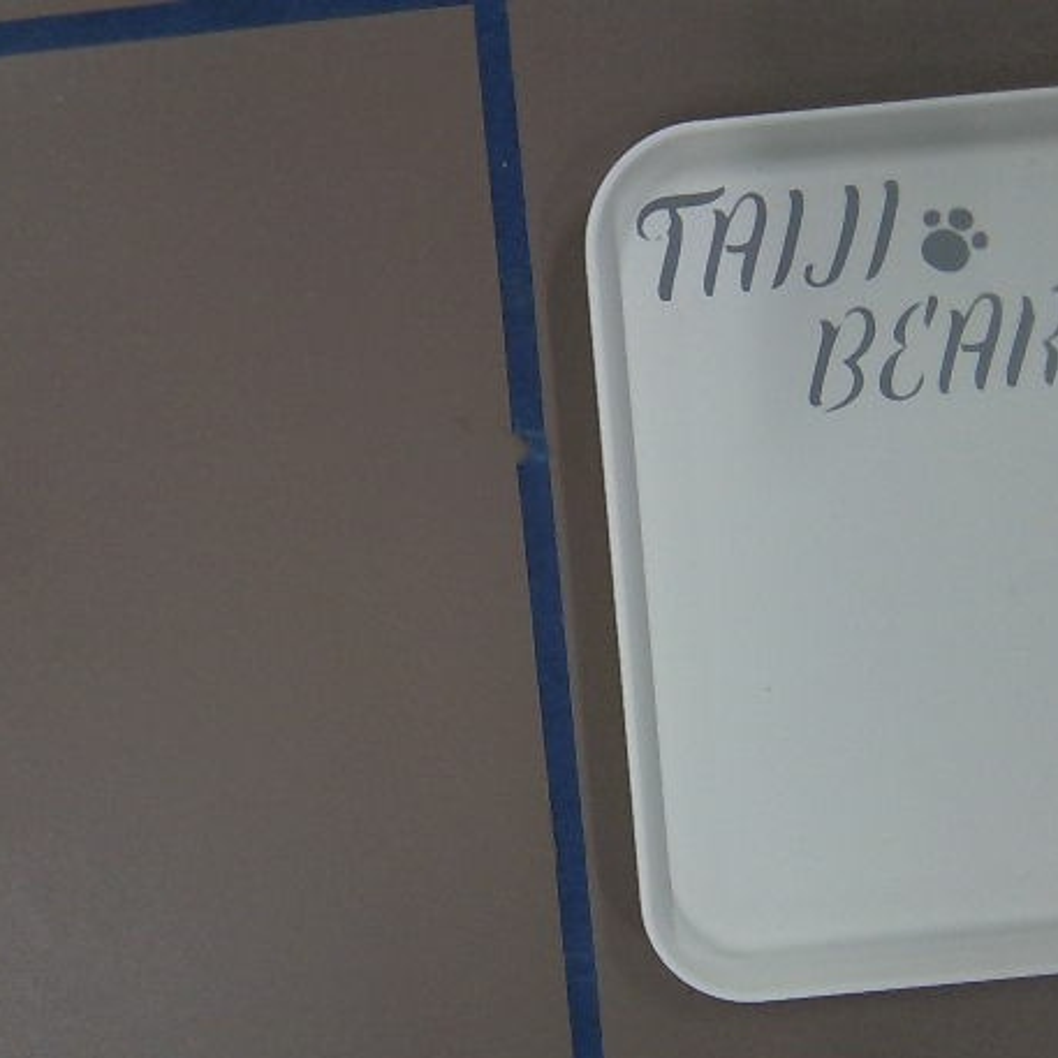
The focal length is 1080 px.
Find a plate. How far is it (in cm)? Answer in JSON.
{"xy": [920, 672], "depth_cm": 33.5}
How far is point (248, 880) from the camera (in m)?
0.347
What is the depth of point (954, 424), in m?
0.327
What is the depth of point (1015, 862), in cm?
34.1
